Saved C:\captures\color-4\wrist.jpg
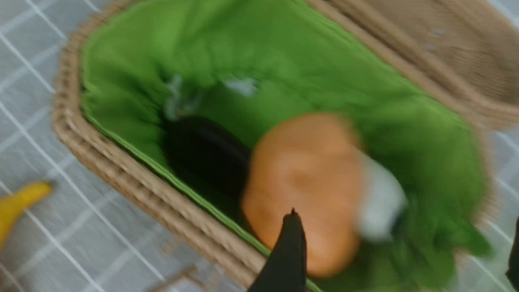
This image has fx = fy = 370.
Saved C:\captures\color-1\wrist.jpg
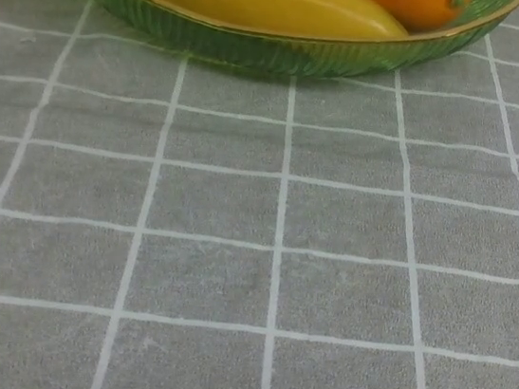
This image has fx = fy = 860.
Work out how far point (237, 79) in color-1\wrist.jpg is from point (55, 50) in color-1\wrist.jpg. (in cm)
around 8 centimeters
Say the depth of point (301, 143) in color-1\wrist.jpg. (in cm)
around 35 centimeters
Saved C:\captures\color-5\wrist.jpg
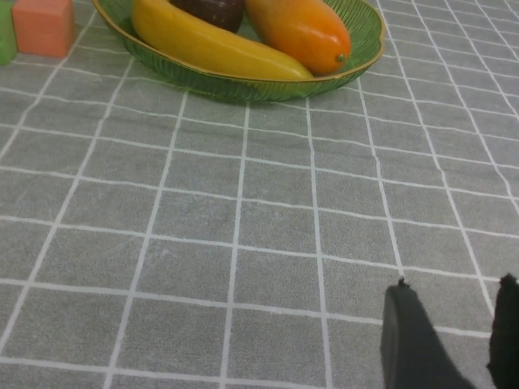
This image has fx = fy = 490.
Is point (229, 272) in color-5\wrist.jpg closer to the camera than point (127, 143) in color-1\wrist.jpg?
yes
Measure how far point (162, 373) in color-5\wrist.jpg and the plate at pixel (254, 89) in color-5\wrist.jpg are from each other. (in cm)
around 22 centimeters
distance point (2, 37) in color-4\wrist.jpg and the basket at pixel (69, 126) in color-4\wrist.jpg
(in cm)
around 24 centimeters
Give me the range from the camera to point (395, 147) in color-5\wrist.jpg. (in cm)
around 37 centimeters
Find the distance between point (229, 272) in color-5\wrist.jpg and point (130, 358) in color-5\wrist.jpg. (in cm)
around 7 centimeters
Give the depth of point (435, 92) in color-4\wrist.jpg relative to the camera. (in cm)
around 28 centimeters
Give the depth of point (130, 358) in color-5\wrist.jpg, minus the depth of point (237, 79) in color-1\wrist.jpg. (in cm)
-16 centimeters
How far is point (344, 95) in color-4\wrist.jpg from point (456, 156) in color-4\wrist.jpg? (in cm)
around 10 centimeters
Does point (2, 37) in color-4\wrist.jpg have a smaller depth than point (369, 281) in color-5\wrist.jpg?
no
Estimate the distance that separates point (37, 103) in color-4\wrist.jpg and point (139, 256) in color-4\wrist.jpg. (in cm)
around 18 centimeters
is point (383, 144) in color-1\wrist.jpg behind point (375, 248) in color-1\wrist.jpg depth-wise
yes
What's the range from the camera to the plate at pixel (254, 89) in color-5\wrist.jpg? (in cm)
around 36 centimeters
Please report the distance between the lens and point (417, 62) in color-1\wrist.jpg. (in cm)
around 39 centimeters
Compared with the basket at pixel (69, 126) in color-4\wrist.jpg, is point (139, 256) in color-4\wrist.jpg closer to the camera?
no
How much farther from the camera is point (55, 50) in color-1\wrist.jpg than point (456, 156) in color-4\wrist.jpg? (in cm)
11 centimeters
